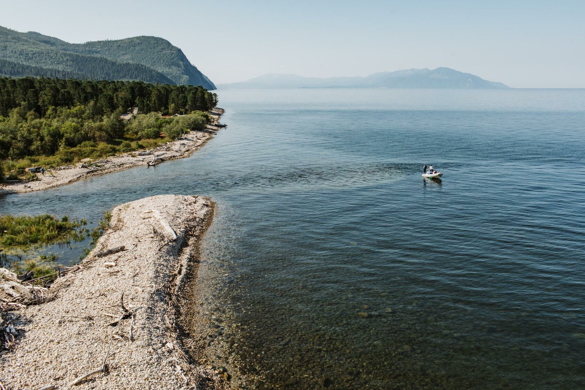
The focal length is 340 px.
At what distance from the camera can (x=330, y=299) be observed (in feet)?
92.6

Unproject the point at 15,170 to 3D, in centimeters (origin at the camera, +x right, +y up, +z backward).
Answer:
(-5339, 466, -6525)

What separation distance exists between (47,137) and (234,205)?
57231 millimetres

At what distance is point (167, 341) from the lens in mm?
22438

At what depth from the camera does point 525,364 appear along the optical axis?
21.2 m

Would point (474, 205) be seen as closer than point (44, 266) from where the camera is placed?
No

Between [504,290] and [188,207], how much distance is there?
39.3m

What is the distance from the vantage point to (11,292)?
84.5 feet

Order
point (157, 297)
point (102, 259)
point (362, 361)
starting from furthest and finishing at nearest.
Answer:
point (102, 259) > point (157, 297) > point (362, 361)

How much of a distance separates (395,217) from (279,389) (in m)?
31.1

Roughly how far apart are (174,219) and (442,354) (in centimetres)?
3335

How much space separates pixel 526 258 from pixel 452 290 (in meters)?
11.2

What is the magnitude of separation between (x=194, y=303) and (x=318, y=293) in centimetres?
1039

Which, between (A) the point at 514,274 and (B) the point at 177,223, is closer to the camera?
(A) the point at 514,274

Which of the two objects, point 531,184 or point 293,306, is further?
point 531,184

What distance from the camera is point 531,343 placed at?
22.9 m

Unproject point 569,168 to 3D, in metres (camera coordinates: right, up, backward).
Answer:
(56.52, 5.44, -69.25)

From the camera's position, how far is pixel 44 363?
19.5 meters

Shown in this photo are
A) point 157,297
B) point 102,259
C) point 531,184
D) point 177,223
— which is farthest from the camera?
point 531,184

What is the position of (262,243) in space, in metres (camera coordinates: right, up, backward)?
(-3.43, -5.56, -39.09)

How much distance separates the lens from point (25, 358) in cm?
1981

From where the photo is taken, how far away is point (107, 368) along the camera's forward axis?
63.5 ft

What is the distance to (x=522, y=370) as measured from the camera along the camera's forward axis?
20.8 meters
